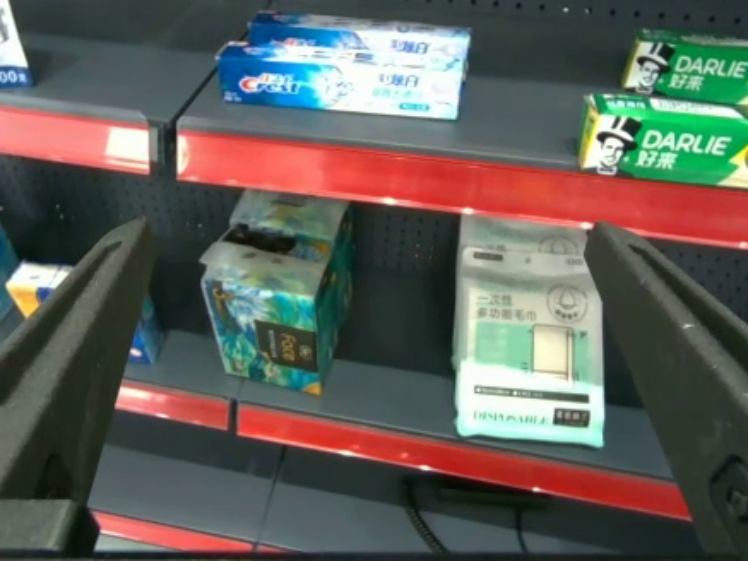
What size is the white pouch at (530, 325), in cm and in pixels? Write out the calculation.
Real size ≈ 23.4 cm
Edges: (528, 440), (532, 254)
Size in the image = √((532 − 528)² + (440 − 254)²) = 186 px
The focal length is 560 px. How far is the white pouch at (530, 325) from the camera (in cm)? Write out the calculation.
Distance = focal length × real size ÷ size in the image = 560 × 23.4 ÷ 186 = 70.5 cm
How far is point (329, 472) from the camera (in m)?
0.995
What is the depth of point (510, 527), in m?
0.946
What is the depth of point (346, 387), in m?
0.727
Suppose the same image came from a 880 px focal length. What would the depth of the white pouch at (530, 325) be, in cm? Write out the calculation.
Distance = focal length × real size ÷ size in the image = 880 × 23.4 ÷ 186 = 110.7 cm
